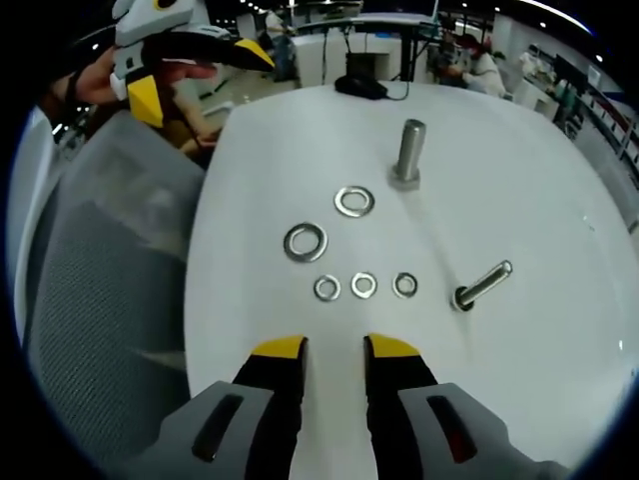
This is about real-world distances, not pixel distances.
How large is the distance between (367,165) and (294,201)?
0.089m

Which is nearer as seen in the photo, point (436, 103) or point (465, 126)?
point (465, 126)

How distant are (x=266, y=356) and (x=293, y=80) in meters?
3.882

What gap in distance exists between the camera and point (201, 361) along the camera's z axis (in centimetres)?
12.5

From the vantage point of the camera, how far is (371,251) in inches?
6.36

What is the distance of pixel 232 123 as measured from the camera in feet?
1.043

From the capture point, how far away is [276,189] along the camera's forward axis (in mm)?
207

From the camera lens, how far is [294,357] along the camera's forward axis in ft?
0.278

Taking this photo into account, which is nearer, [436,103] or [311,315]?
[311,315]

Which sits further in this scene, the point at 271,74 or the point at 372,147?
the point at 271,74

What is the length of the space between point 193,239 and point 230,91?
4426mm

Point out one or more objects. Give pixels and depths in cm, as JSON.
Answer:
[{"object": "small washers", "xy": [362, 284], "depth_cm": 14.9}]

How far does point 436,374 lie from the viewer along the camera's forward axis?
0.109m

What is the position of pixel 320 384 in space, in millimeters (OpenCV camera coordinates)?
(-4, 91, 116)

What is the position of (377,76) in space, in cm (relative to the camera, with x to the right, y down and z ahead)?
(54.0, -179.0, 169.5)

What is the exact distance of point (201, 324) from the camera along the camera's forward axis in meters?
0.141

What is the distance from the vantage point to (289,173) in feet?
0.715

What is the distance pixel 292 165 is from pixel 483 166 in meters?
0.244
